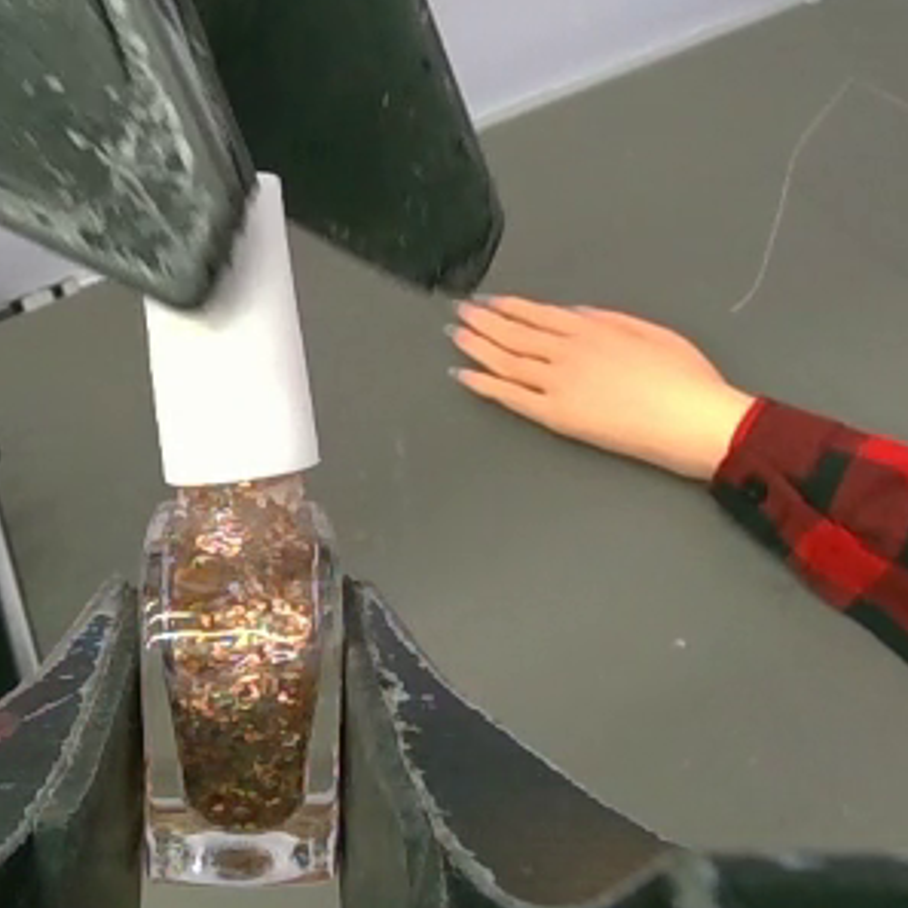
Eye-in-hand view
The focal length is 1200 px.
Prompt: For the white brush cap located at (230, 371) to be kept by the crop, which half of the frame should be trimmed off, right or left?
Response: Right.

Prompt: To centre the glitter polish bottle located at (236, 588) in the shot, which way should the camera pan, right or left?
Response: Left.

Prompt: Facing the same way as the lens, would the glitter polish bottle located at (236, 588) be off to your right or left?
Response: Left.

